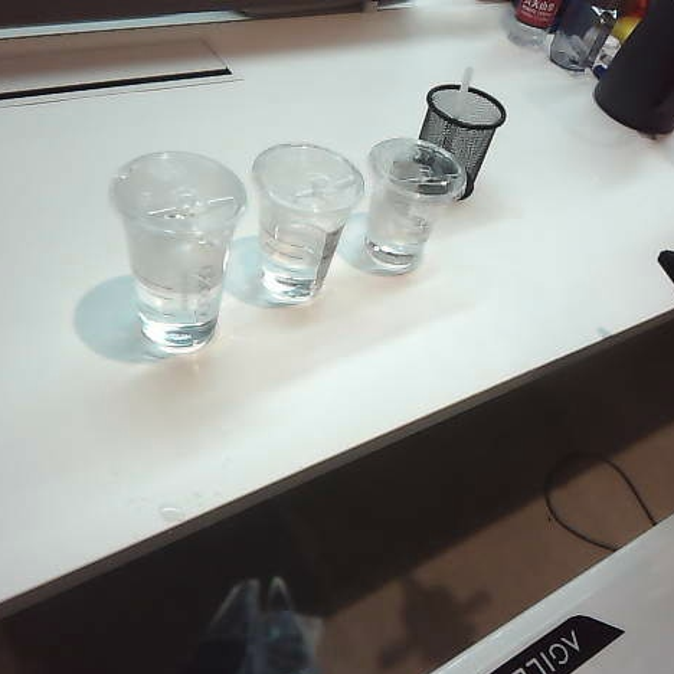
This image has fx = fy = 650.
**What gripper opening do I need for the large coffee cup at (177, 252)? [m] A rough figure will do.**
0.08

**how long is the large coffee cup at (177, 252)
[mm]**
158

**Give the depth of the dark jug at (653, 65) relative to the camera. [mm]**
944

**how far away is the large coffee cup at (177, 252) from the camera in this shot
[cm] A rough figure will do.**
47

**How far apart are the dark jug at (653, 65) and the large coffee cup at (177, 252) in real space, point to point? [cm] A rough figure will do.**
82

